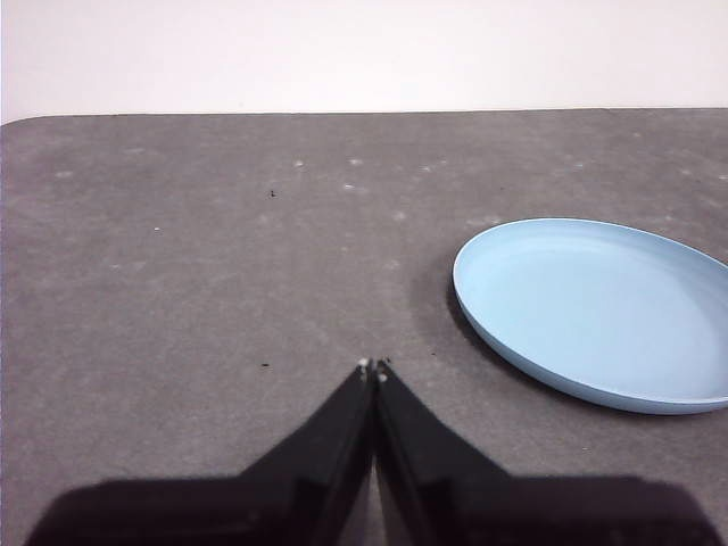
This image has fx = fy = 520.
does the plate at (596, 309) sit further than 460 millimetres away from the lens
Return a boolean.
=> False
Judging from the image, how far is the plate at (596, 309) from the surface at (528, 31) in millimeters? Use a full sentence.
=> distance from the plate at (596, 309) to the surface at (528, 31) is roughly 545 millimetres
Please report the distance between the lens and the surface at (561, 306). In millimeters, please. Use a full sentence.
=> In camera coordinates, the surface at (561, 306) has a depth of 359 millimetres.
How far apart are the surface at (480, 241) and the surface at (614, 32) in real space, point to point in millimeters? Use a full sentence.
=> Measured point to point, the surface at (480, 241) and the surface at (614, 32) are 569 millimetres apart.
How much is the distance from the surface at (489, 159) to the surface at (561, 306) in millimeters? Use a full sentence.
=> The Euclidean distance from the surface at (489, 159) to the surface at (561, 306) measures 304 millimetres.
